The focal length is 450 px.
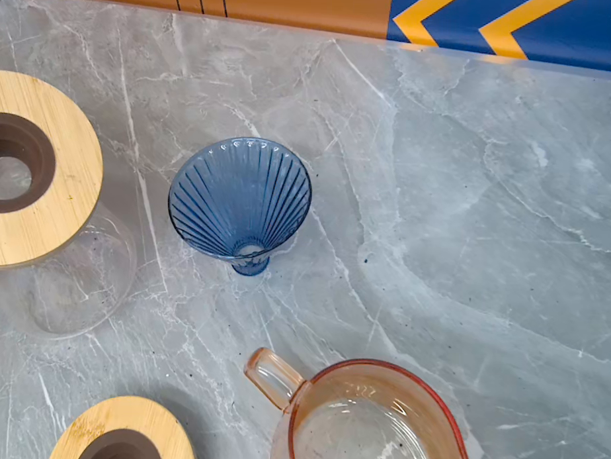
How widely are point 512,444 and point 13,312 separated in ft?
1.215

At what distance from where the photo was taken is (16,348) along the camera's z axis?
1.038 feet

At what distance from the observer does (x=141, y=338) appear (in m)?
0.322

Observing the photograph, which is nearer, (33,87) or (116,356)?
(33,87)

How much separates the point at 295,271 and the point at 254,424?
0.371ft

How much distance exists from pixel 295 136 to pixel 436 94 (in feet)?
0.439

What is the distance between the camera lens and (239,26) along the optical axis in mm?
531

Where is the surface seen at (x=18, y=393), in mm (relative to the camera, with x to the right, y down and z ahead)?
(-217, 117, 297)

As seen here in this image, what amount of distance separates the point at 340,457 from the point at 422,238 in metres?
0.166

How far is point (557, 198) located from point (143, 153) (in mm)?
354

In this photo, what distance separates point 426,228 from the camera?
374 millimetres

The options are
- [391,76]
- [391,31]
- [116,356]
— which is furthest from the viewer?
[391,31]

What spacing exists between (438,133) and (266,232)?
0.181 m

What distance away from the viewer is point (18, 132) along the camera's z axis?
24.8 cm

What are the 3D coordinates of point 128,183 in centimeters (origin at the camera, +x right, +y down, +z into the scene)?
(-17.1, -4.2, 40.7)

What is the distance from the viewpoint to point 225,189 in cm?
33.4

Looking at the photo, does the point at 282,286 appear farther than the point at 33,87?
Yes

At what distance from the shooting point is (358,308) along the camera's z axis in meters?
0.336

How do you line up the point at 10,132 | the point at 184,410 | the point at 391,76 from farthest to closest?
the point at 391,76, the point at 184,410, the point at 10,132

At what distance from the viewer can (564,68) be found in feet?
1.528

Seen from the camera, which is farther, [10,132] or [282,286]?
[282,286]

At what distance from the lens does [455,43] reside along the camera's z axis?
1.691 ft

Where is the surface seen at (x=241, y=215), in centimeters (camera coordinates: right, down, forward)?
(-5.2, -1.0, 34.9)
